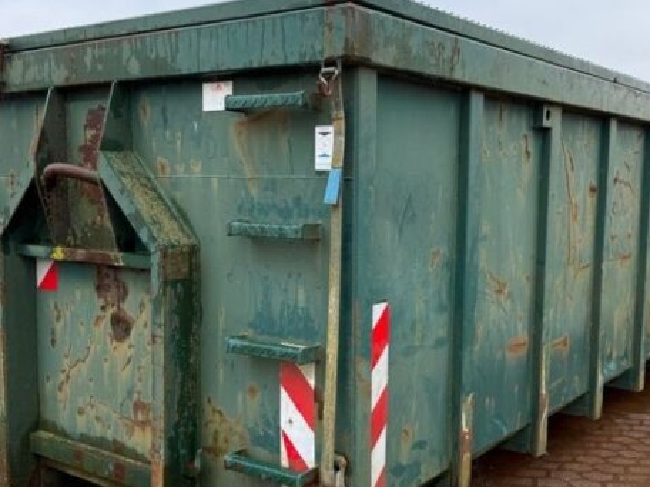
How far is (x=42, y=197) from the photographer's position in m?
3.18

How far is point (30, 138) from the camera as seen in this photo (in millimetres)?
3315

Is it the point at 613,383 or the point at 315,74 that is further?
the point at 613,383

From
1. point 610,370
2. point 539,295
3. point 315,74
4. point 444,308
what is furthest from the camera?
point 610,370

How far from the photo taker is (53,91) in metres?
3.14

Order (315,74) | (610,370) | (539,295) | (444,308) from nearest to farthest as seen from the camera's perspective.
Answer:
(315,74) < (444,308) < (539,295) < (610,370)

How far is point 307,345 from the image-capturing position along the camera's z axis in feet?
8.45

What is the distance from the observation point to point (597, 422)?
4.94 meters

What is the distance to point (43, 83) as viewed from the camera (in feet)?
10.4

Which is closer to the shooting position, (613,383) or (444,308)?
(444,308)

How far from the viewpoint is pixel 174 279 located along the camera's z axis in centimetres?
277

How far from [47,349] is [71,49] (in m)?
1.25

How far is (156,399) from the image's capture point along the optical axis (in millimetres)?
2809

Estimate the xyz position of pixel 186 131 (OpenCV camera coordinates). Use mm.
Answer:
(-488, -393, 2852)

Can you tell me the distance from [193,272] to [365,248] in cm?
69

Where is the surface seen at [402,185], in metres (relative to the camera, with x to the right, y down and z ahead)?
(0.26, -0.20, 2.73)

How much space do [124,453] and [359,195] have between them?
1.48 meters

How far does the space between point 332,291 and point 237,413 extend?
64 cm

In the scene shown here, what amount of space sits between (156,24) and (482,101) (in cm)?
124

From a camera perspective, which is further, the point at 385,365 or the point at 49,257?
the point at 49,257

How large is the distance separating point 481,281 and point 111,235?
4.80 ft

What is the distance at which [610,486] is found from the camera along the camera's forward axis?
12.9 feet

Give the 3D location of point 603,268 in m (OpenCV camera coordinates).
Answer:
(1.50, 0.13, 4.29)
